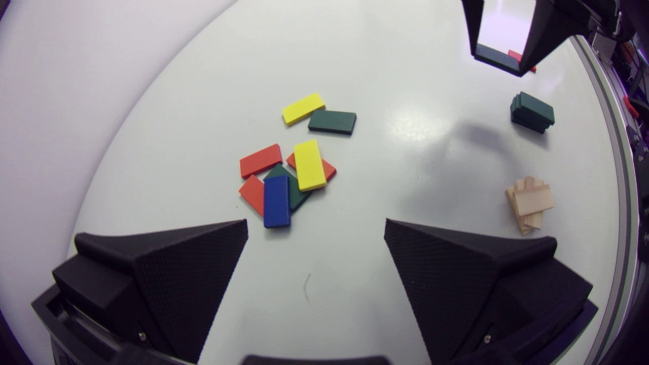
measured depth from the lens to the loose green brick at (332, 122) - 20.5 cm
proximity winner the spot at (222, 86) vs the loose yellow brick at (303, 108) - The loose yellow brick at (303, 108)
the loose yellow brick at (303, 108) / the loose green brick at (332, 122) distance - 3.8 cm
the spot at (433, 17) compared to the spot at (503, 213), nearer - The spot at (503, 213)
